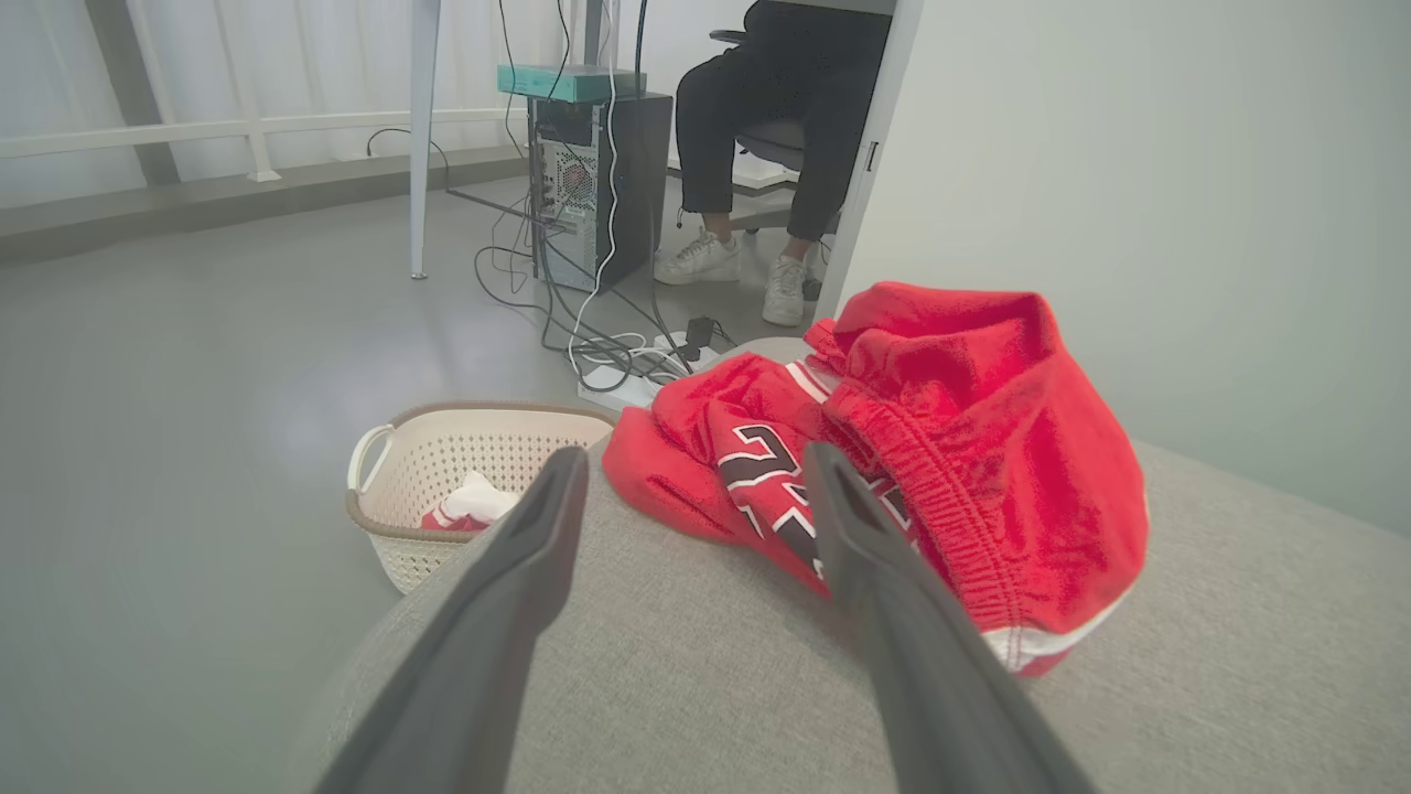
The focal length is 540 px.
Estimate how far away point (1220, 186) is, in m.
0.52
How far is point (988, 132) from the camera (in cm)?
60.3
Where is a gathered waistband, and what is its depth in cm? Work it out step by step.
Pixel: (947, 530)
Edge pixels: (850, 381), (1019, 624)
Size in pixels = √((1019 - 850)² + (624 - 381)²) = 296 px
Physical size ≈ 9.6 cm
Distance = focal length · physical size / size in pixels = 540 · 9.6 / 296 = 17.5 cm
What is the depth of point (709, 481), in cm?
26.7
